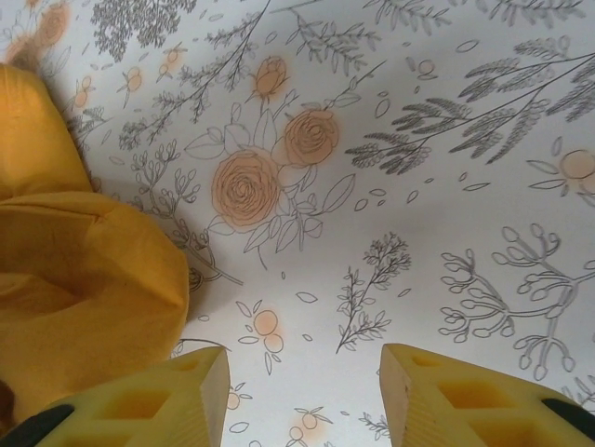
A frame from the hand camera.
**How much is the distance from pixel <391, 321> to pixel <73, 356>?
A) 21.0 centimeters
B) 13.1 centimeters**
B)

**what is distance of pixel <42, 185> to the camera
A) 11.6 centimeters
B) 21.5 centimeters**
B)

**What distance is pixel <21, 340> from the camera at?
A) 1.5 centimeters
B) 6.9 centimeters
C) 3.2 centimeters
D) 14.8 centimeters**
D)

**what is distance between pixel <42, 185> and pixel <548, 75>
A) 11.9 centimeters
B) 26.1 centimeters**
B)

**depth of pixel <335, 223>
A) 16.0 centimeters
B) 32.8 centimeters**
A)

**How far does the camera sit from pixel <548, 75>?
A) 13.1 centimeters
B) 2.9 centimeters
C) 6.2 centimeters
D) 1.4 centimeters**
A)

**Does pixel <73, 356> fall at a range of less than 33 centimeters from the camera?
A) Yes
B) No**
A)

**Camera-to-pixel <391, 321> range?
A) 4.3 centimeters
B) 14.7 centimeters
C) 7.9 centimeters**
B)

